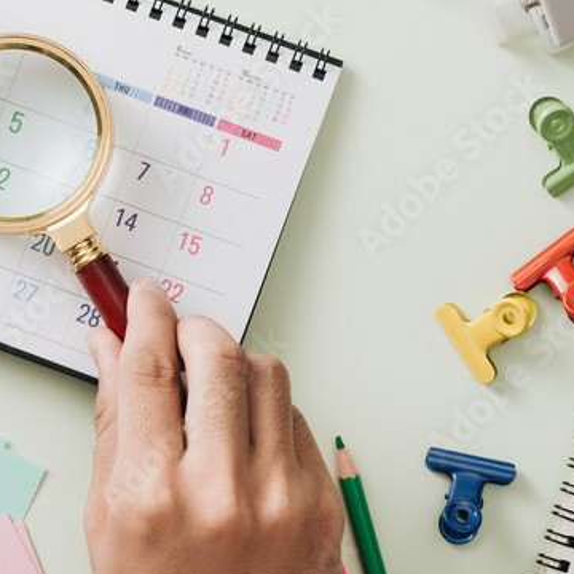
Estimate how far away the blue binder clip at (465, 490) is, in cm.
77.7
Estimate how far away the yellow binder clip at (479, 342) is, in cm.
77.7
